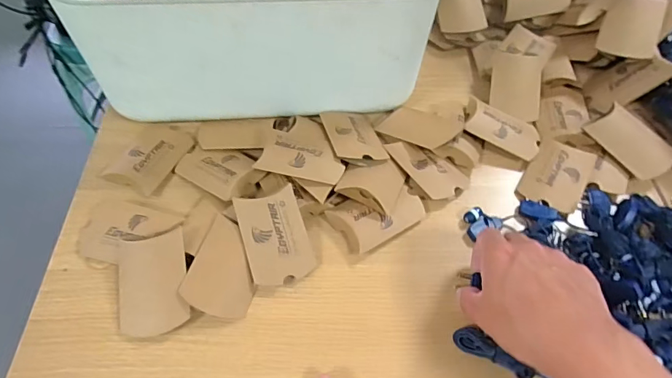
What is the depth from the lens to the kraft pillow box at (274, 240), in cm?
40.0
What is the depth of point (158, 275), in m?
0.372
